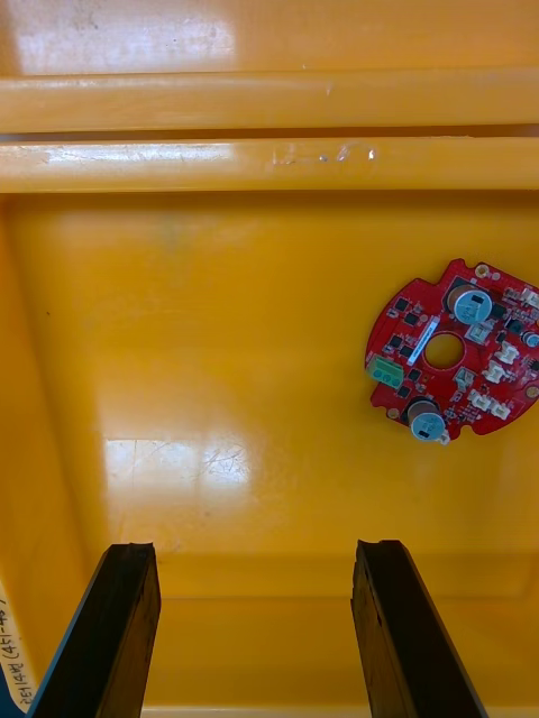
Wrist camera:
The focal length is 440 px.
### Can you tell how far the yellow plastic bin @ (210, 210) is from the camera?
Depth: 20.4 centimeters.

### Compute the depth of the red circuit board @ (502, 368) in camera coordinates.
I'd estimate 21.8 centimeters.

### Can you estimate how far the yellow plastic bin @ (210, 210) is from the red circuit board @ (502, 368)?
They're about 16.2 centimeters apart.

